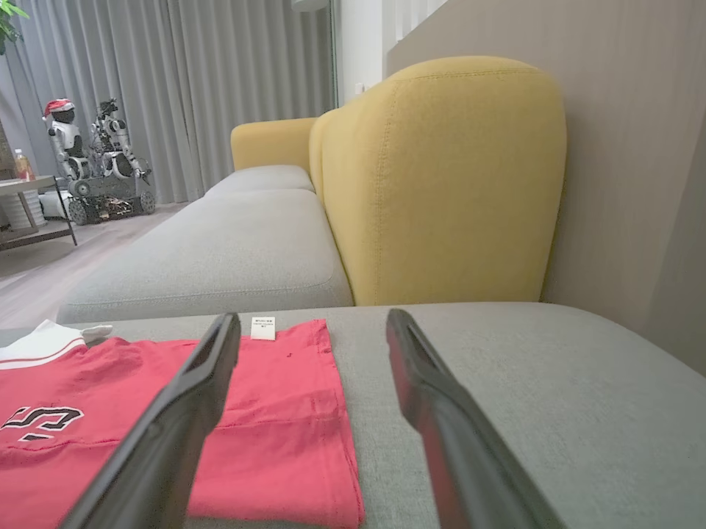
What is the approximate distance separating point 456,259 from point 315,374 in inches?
14.06

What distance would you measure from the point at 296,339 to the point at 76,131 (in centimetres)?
384.8

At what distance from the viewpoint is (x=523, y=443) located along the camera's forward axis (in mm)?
257

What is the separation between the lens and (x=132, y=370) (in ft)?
1.032

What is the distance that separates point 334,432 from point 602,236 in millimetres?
501

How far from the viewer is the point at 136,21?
3110mm

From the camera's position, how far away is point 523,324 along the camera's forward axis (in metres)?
0.436

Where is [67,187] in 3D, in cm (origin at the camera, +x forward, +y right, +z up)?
(306.3, -261.0, 71.9)

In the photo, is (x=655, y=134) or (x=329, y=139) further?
(x=329, y=139)

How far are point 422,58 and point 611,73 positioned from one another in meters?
0.854

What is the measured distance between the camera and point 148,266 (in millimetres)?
685

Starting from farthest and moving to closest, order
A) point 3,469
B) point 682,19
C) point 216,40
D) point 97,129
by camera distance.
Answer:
point 216,40, point 97,129, point 682,19, point 3,469

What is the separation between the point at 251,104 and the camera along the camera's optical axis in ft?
11.369

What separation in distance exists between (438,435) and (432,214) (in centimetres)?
51.6

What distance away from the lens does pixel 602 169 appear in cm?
55.2

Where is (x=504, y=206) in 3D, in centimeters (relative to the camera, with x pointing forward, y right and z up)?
(57.5, 22.1, 8.5)

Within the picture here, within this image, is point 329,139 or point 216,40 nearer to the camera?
point 329,139

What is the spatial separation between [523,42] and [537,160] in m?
0.303

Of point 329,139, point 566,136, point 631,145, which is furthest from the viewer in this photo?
point 329,139

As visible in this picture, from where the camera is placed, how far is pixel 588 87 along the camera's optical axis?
57.2cm

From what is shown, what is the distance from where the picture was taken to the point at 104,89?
3204 millimetres

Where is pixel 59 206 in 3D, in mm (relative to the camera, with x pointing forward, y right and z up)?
(2965, -2609, 537)

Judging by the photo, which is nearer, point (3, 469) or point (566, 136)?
point (3, 469)
